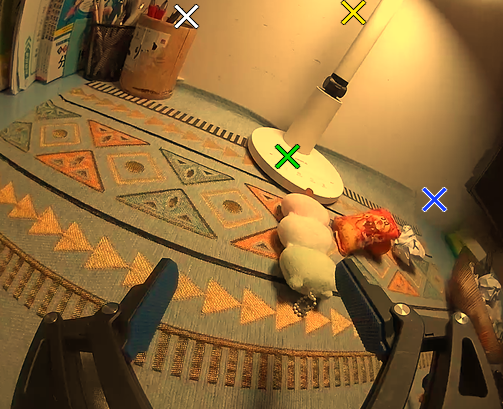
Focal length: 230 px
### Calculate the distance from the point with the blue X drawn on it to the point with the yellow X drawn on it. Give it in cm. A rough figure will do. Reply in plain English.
I get 48 centimeters.

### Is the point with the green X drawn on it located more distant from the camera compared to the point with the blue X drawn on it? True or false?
False

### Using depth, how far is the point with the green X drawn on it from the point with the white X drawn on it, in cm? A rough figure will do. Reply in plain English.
That's roughly 29 centimeters.

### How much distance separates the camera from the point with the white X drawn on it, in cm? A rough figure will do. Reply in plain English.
Estimated at 28 centimeters.

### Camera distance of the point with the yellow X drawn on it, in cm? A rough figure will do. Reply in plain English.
Somewhere near 25 centimeters.

